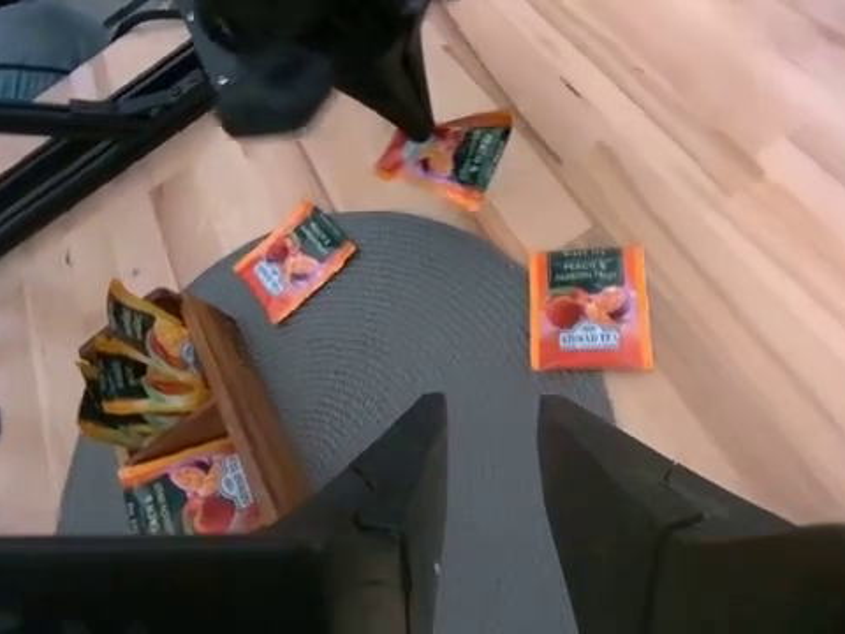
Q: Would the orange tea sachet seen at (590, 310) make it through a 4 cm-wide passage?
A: No.
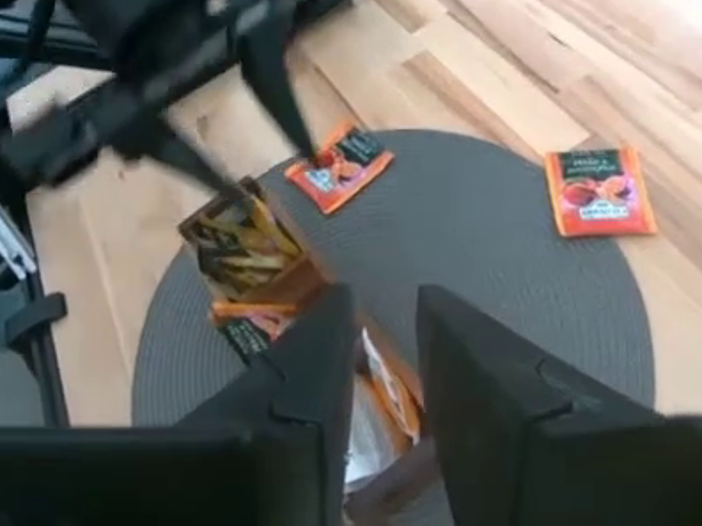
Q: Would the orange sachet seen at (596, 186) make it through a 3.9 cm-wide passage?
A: No.
